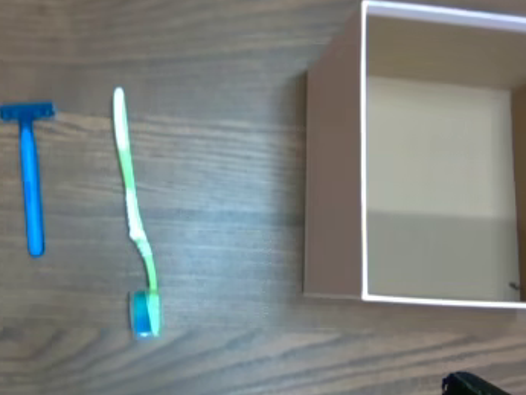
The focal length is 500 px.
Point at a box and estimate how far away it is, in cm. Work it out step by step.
Position in the image: (474, 212)
Opposite edges: (473, 305), (483, 12)
Apparent size = sqrt((483 - 473)^2 + (305 - 12)^2) = 293 px
Real size ≈ 22.3 cm
Distance from the camera = focal length * real size / apparent size = 500 * 22.3 / 293 = 38.1 cm
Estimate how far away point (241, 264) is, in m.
0.381
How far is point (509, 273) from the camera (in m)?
0.406
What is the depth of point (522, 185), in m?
0.410
